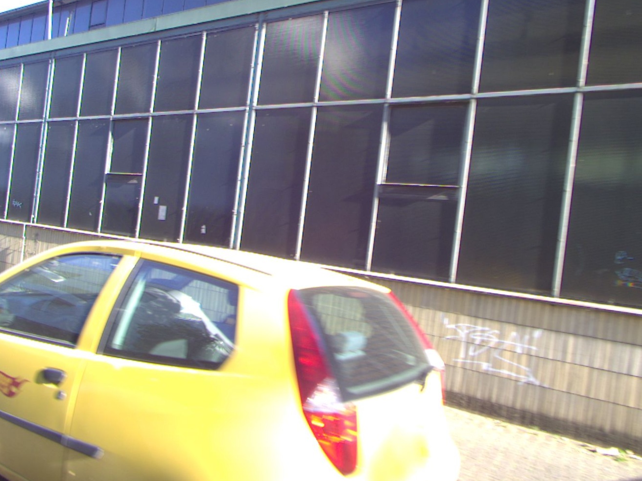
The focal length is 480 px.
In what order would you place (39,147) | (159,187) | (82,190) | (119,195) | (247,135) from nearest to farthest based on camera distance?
(247,135)
(159,187)
(119,195)
(82,190)
(39,147)

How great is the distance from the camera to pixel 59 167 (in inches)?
345

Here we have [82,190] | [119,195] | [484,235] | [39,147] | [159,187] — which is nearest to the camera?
[484,235]

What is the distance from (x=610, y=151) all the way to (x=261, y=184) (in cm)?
390

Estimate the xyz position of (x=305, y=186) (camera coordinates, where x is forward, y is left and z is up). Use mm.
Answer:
(6092, 195, 656)

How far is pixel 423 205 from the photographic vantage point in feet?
17.4

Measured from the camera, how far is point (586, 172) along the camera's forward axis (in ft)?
14.9

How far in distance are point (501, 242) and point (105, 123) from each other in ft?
21.8

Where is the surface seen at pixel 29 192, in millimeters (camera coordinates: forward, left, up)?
(9190, 5619, 898)

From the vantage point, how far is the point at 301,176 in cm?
613

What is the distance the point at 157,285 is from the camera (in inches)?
92.2

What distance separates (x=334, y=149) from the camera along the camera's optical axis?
5.91m

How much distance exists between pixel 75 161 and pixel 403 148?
6.19m

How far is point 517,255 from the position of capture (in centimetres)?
478

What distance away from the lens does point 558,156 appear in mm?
4685

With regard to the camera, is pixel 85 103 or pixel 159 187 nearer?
pixel 159 187

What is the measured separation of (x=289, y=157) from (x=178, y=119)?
7.11ft

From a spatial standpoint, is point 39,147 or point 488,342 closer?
point 488,342

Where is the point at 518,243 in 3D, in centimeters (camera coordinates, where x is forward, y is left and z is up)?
(478, -193, -3)

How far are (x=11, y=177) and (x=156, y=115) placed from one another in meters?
4.24

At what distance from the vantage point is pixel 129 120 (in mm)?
7838

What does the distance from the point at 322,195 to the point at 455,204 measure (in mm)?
1648
